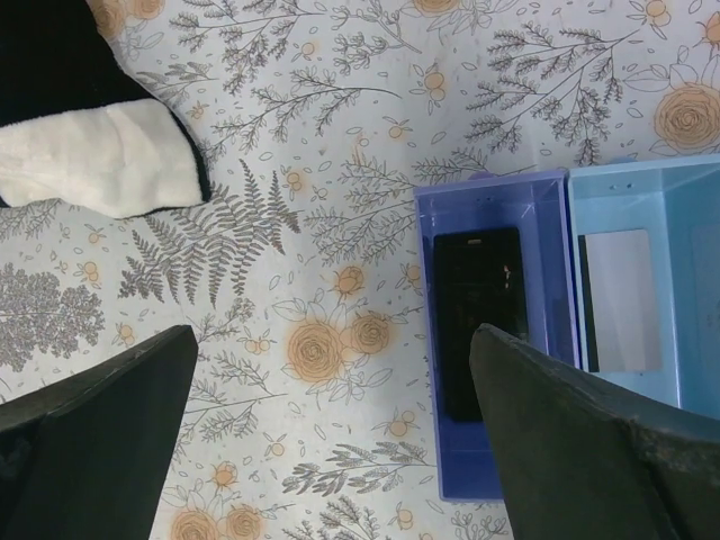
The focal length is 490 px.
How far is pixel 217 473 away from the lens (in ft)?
1.165

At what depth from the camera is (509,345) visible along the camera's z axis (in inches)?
4.82

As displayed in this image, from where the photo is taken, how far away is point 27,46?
0.951ft

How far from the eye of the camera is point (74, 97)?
11.95 inches

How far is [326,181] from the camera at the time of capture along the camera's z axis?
34.4cm

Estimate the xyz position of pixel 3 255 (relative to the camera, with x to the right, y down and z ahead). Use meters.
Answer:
(-0.300, -0.012, 0.390)

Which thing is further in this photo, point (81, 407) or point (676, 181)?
point (676, 181)

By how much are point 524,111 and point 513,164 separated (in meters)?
0.035

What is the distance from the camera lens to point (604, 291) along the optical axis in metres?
0.307

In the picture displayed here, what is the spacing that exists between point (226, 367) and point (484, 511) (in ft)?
0.668

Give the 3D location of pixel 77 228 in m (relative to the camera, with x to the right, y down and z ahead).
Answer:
(-0.229, -0.033, 0.379)

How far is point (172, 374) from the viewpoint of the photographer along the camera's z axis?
0.127 m

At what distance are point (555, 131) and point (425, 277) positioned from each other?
5.56 inches

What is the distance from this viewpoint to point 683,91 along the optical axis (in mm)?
307

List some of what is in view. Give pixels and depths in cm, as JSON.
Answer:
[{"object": "white card", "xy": [621, 297], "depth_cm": 30.6}]

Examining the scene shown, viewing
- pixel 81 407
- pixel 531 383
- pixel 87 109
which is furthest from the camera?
pixel 87 109

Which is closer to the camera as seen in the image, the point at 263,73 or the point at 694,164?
the point at 694,164
